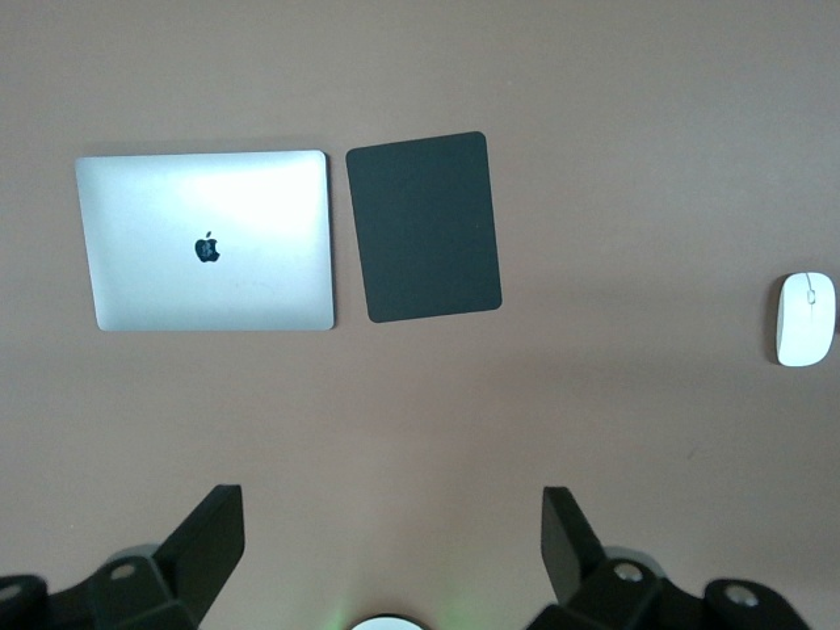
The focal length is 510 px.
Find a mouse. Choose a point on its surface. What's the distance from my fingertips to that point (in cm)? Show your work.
Where the fingertips would meet: at (392, 513), depth ≈ 16.4 cm
Mouse: at (806, 301), depth ≈ 58.0 cm
Forward = object depth - fingertip depth = 58.0 - 16.4 = 41.6 cm
Right of the fingertips ≈ 45.0 cm
Down from the fingertips ≈ -8.5 cm
Straight-line distance = √(forward² + right² + down²) = √(41.6² + 45.0² + (-8.5)²) = 61.9 cm
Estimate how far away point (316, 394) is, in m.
0.650
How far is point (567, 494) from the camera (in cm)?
14.2
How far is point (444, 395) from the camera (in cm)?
64.3
